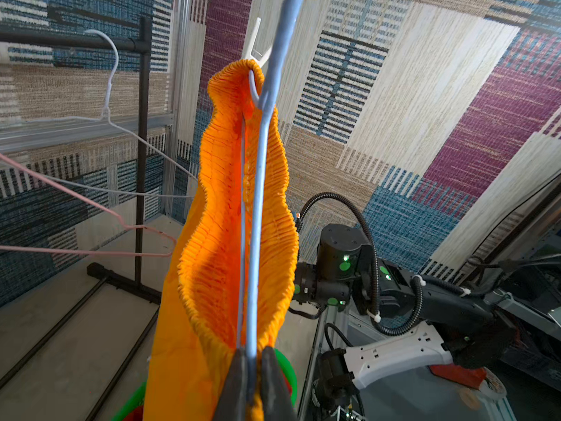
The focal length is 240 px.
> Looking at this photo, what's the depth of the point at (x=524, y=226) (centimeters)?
Close to 62.6 cm.
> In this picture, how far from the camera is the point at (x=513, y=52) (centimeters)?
50.6 cm or so.
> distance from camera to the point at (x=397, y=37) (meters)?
The depth is 0.540 m.
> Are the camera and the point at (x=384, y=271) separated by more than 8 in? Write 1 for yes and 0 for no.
1
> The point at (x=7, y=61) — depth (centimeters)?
Maybe 36.3 cm.
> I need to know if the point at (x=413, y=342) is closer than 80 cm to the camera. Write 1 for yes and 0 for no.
1
